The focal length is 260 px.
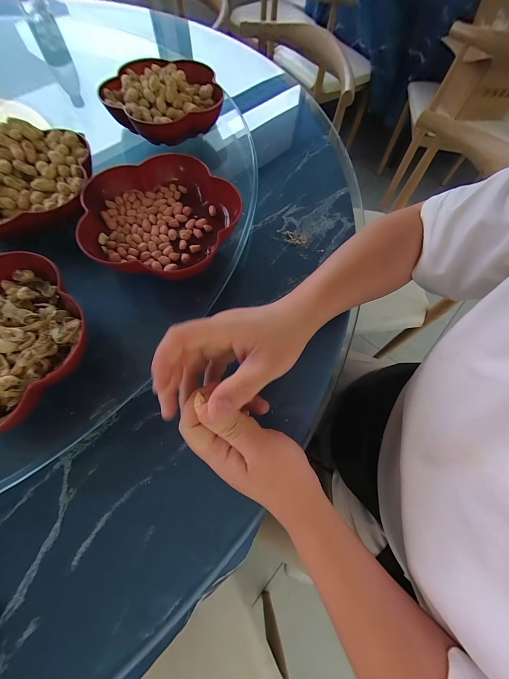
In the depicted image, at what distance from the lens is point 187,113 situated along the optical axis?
39.2cm

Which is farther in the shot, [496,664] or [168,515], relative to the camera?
[168,515]

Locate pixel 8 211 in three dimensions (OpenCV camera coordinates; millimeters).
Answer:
(-294, -153, 316)

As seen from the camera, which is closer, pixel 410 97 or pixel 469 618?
pixel 469 618

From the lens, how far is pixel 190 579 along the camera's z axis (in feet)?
0.767

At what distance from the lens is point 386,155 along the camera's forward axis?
1441mm

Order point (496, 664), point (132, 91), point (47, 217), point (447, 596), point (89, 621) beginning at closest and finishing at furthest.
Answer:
point (496, 664) → point (447, 596) → point (89, 621) → point (47, 217) → point (132, 91)

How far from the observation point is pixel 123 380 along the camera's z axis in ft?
0.985

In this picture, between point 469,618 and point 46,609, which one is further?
point 46,609

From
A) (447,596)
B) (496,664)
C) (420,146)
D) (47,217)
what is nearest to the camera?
(496,664)

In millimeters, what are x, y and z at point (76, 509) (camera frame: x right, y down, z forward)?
(-169, 161, 251)

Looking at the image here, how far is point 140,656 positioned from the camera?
0.215m

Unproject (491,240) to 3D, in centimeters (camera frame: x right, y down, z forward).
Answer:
(22.7, -9.4, 25.3)

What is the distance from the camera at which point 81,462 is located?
267 millimetres

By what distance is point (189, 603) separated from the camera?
22.8 centimetres

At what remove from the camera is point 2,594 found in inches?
8.80

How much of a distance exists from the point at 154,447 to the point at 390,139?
1810mm

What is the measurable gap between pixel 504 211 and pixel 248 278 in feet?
0.871

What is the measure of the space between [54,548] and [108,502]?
53 millimetres

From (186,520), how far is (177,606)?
61 mm

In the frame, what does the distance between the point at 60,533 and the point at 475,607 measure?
0.325 m

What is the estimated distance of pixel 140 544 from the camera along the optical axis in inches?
9.56

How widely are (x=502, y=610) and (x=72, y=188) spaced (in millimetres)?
512
